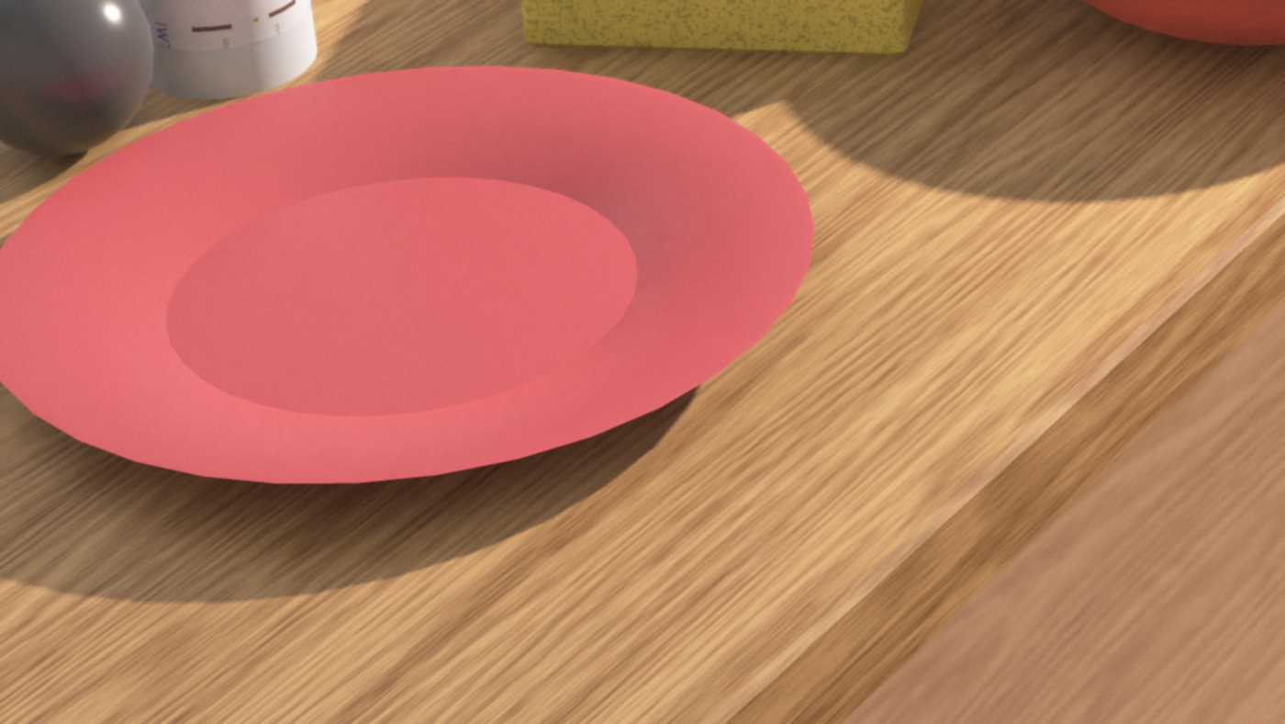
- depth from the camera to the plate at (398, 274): 820 mm
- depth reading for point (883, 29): 904 mm
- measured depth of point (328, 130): 874 mm
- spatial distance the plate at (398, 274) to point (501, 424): 90 mm
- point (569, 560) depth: 714 mm
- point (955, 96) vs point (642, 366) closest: Point (642, 366)
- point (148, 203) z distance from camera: 847 mm
